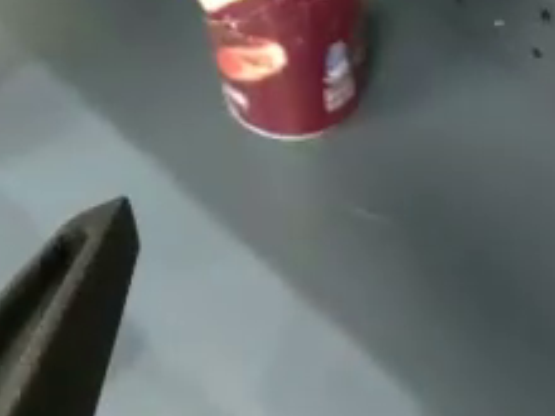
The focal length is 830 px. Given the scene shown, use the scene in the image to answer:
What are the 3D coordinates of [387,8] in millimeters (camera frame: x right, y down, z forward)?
(57, -102, 424)

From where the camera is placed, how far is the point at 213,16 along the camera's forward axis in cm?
33.3

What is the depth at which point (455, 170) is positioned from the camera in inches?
14.68

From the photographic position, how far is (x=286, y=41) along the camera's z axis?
0.330 m

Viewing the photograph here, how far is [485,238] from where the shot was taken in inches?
13.96

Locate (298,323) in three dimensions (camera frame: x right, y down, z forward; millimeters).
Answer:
(10, 49, 345)

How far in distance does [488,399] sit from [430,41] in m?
0.184

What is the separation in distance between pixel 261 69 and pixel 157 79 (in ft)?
0.277

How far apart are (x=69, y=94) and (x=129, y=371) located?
0.145 m

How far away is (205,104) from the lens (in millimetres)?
404

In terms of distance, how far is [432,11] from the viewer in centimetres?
42.0

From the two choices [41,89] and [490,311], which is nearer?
[490,311]

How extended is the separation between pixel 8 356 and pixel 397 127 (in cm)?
30.8

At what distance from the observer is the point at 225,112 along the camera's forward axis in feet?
1.315

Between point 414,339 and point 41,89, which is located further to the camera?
point 41,89

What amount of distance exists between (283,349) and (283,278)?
0.032 m

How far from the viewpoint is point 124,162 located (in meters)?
0.392

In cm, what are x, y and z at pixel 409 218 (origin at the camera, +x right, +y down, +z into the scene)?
(6.0, 0.5, 36.3)

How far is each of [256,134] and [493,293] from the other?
0.436 feet

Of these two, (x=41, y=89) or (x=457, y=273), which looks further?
(x=41, y=89)

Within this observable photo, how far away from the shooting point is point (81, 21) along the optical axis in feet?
1.427
